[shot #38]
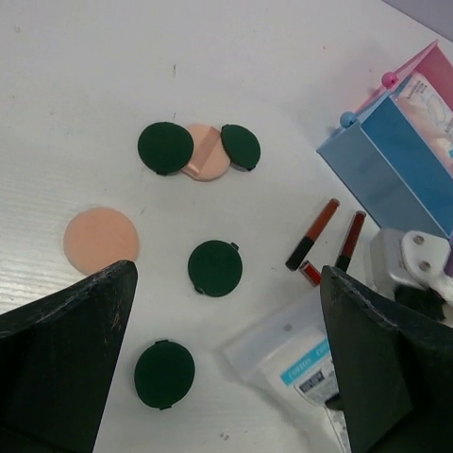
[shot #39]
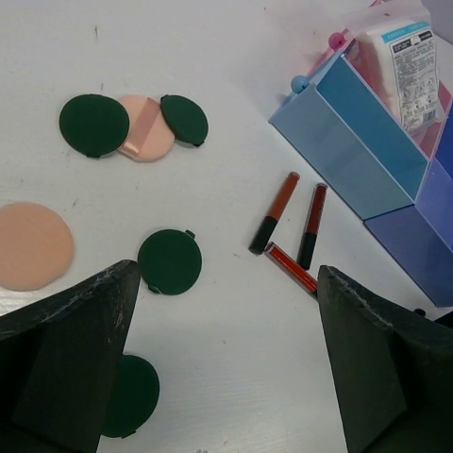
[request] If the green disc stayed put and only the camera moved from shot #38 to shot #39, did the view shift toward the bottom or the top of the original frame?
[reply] the bottom
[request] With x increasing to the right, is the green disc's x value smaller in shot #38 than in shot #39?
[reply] no
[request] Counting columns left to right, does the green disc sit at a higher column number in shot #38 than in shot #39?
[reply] yes
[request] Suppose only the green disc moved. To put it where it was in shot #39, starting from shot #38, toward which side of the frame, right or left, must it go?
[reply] left
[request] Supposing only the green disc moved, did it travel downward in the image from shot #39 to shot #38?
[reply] yes
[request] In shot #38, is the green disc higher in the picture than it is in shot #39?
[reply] no
